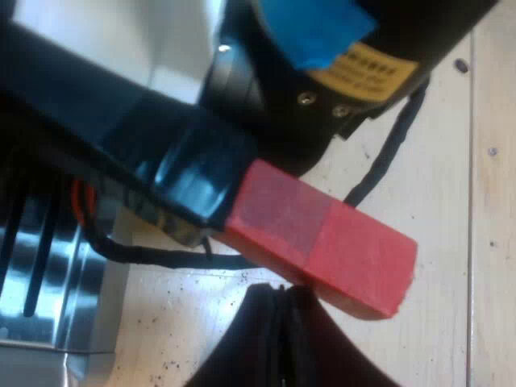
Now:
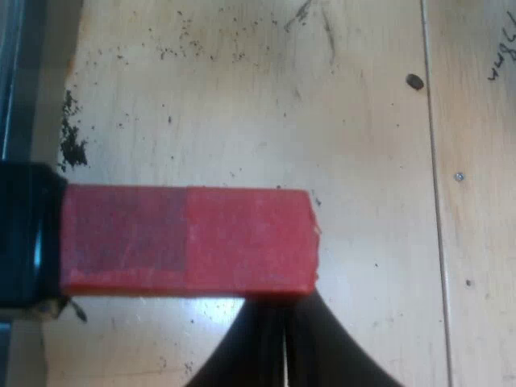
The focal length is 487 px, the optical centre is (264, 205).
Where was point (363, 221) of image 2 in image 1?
[403, 178]
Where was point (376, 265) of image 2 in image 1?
[412, 218]
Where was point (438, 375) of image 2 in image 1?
[459, 319]
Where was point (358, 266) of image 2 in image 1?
[396, 217]
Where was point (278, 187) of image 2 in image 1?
hidden
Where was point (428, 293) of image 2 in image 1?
[456, 248]
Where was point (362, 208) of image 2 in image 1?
[403, 167]
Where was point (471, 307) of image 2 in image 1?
[492, 265]
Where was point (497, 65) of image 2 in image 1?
out of view
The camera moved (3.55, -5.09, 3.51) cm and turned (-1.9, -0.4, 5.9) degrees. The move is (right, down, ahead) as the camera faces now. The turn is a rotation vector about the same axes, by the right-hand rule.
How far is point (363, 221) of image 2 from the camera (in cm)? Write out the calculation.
Same point in image 1: (403, 178)
Lens distortion: small
With the camera's turn undone = (403, 178) rotated by (1.9, 0.4, -5.9) degrees = (403, 147)
Shift in y = 147 - 221 = -74 px
Pixels from centre = 147 - 205 = -58 px
Depth = (focal length * move down - pixels from centre * move ahead) / shift = (487 * (-5.09) - (-58) * 3.51) / (-74) = (-2478.83 - (-203.58)) / (-74) = -2275.25 / (-74) = 30.7 cm
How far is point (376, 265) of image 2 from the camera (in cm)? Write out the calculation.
Same point in image 1: (412, 218)
Lens distortion: small
With the camera's turn undone = (412, 218) rotated by (1.9, 0.4, -5.9) degrees = (415, 186)
Shift in y = 186 - 265 = -79 px
Pixels from centre = 186 - 205 = -19 px
Depth = (focal length * move down - pixels from centre * move ahead) / shift = (487 * (-5.09) - (-19) * 3.51) / (-79) = (-2478.83 - (-66.69)) / (-79) = -2412.14 / (-79) = 30.5 cm
